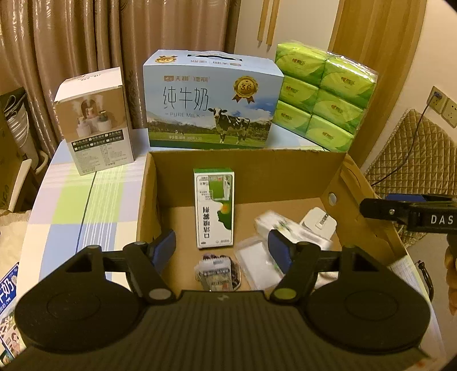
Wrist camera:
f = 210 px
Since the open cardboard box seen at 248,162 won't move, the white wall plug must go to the left in the image to meet it.
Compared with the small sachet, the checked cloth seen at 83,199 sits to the left in the photo.
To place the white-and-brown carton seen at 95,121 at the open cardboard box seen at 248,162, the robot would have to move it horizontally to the right in the image.
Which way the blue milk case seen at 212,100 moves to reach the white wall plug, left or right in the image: right.
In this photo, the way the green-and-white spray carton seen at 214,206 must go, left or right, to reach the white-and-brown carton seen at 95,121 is left.
